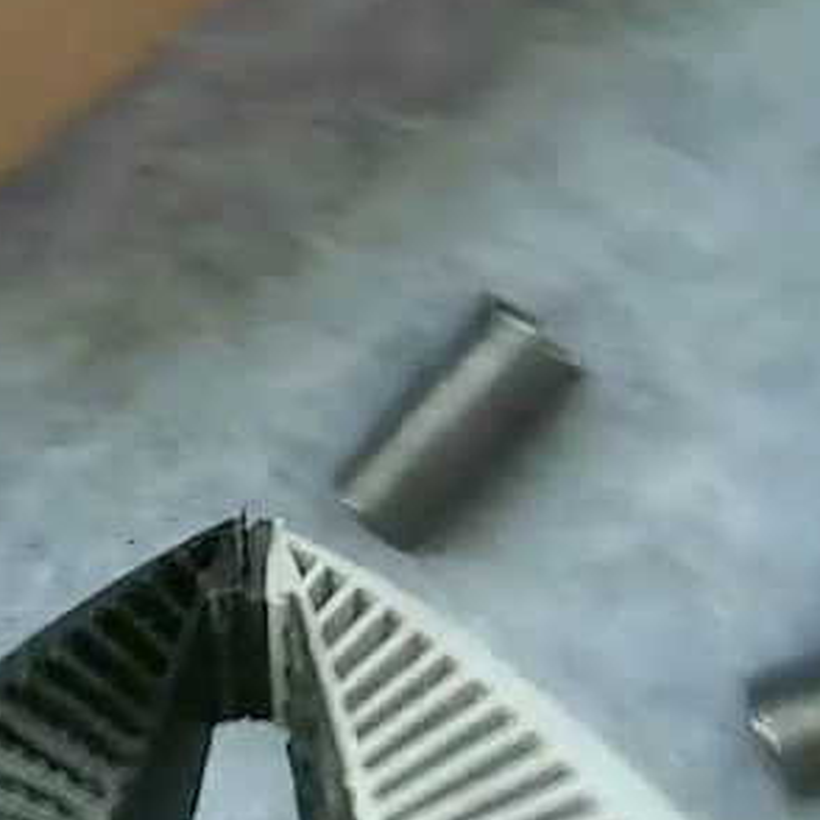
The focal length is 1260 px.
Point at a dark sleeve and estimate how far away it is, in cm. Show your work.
Position in the image: (458, 422)
Edges: (371, 530), (540, 330)
Span in pixels = √((540 − 371)² + (530 − 330)²) = 262 px
Actual span ≈ 3.4 cm
Distance from the camera = focal length × actual span / span in pixels = 1260 × 3.4 / 262 = 16.4 cm
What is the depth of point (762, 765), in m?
0.17
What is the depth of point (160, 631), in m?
0.11
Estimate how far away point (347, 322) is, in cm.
18.0
